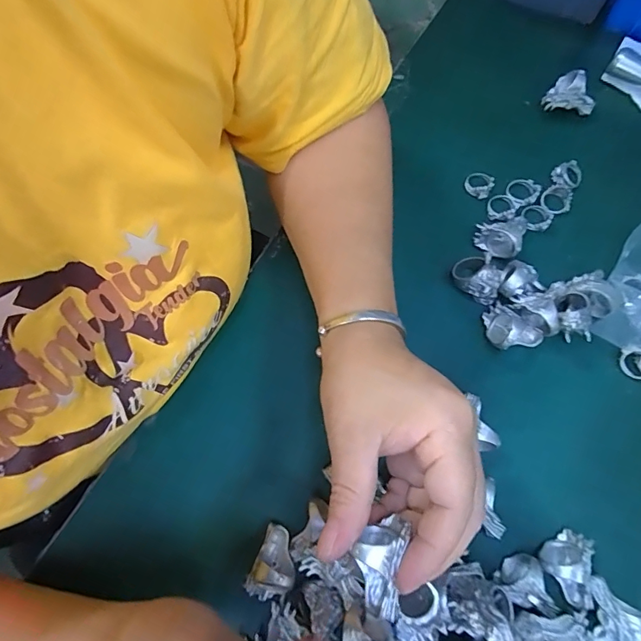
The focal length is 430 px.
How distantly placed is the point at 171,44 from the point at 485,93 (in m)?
0.320

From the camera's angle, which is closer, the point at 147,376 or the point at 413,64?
the point at 147,376

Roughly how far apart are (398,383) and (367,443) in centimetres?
3.0

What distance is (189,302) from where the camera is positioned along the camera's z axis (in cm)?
23.7

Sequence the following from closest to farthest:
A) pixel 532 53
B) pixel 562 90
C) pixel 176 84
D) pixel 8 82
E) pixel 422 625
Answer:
1. pixel 8 82
2. pixel 176 84
3. pixel 422 625
4. pixel 562 90
5. pixel 532 53

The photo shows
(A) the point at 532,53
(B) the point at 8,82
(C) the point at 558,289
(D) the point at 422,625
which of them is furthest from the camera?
(A) the point at 532,53

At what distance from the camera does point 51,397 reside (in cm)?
19.9

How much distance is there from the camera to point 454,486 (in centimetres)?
17.6

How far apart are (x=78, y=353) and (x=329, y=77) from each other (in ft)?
0.617

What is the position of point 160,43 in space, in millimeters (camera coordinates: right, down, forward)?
(-55, -96, 147)

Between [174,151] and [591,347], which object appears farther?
[591,347]

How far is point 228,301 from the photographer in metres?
0.263

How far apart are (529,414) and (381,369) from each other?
0.156 metres

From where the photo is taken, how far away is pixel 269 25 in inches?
6.86

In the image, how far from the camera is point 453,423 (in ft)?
0.592

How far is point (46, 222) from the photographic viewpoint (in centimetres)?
16.2

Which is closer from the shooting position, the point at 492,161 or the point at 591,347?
the point at 591,347

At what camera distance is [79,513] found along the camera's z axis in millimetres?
280

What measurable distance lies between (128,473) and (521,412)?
0.273 metres

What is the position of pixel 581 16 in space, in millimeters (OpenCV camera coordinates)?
(235, -273, 384)

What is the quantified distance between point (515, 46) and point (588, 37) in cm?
6.1

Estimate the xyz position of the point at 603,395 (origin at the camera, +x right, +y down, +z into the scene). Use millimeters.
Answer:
(197, 52, 296)

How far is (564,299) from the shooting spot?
298 millimetres
